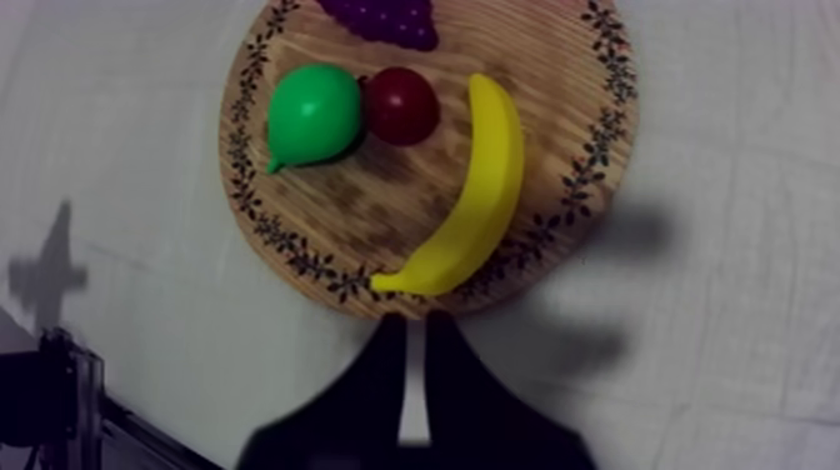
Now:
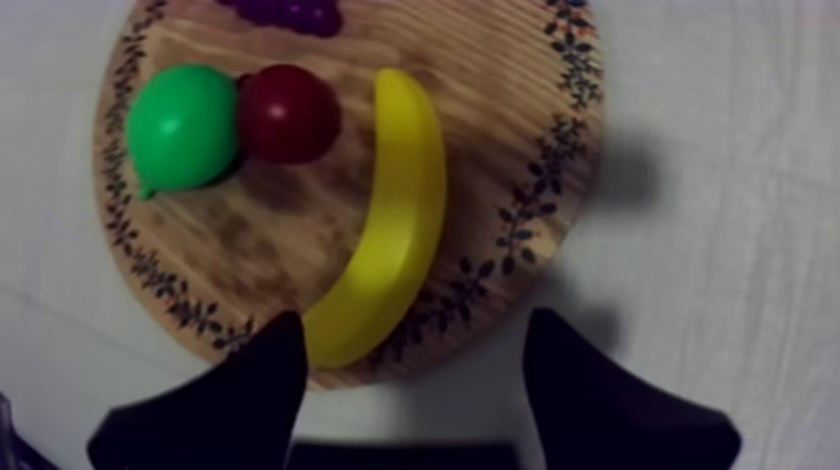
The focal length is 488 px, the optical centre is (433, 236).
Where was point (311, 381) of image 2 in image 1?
[413, 314]
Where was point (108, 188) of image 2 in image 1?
[234, 165]
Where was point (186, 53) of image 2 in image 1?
[307, 59]
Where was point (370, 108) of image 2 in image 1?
[464, 103]
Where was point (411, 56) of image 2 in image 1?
[493, 66]
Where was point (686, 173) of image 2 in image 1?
[704, 152]
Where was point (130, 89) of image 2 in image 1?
[254, 86]
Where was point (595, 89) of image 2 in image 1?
[631, 89]
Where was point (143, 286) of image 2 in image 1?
[265, 244]
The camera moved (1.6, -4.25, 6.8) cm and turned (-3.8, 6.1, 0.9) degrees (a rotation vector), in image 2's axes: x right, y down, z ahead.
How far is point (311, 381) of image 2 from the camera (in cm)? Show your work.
Same point in image 1: (413, 314)
Lens distortion: too large to triangulate
Depth by eye ≈ 22.8 cm
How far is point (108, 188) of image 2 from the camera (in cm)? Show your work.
Same point in image 1: (234, 165)
Lens distortion: too large to triangulate
Depth by eye ≈ 25.3 cm
